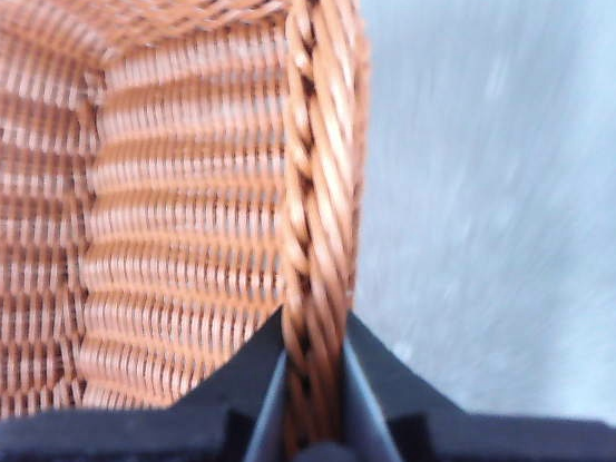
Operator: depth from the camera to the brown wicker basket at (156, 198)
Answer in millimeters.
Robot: The brown wicker basket at (156, 198) sits about 215 millimeters away.
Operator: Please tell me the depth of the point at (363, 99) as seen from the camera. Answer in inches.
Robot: Approximately 4.9 inches.
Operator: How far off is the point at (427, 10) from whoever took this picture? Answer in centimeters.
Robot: It's about 32.8 centimeters away.
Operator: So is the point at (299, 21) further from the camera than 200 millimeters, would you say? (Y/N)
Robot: N
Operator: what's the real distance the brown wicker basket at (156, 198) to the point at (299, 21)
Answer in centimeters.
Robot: Somewhere around 13.3 centimeters.
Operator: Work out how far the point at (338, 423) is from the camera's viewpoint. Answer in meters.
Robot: I'd say 0.108 meters.
